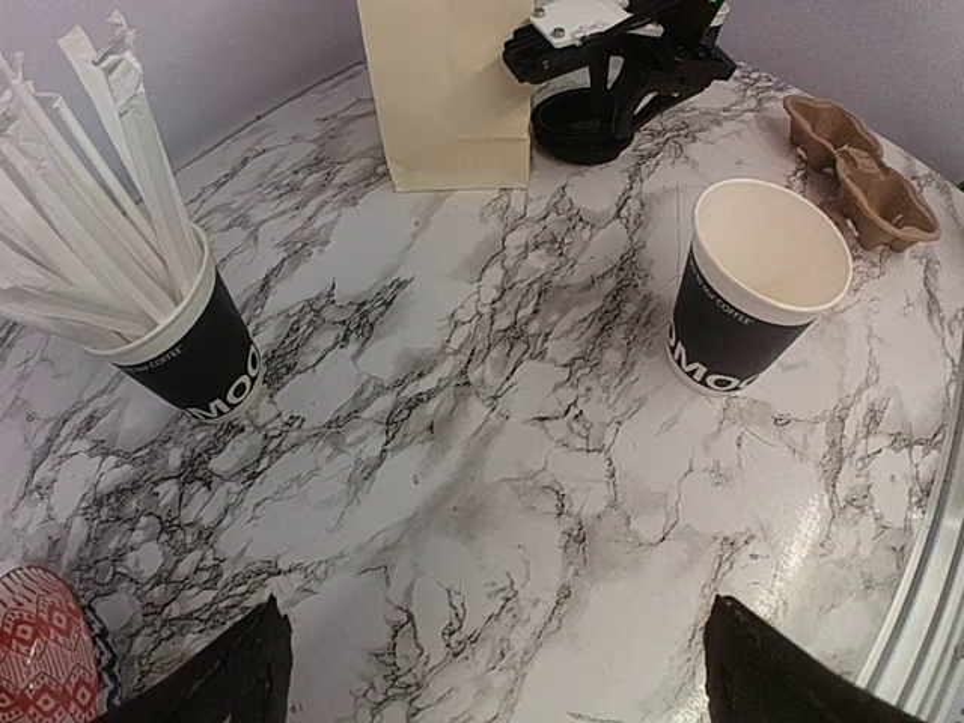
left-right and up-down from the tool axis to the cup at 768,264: right 15.6 cm, up 3.6 cm
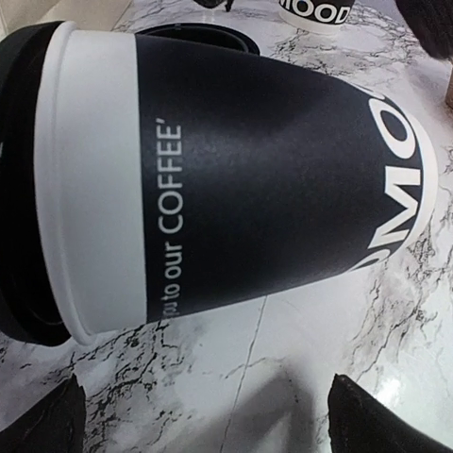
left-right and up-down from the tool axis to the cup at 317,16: right 9.6 cm, up 16.5 cm
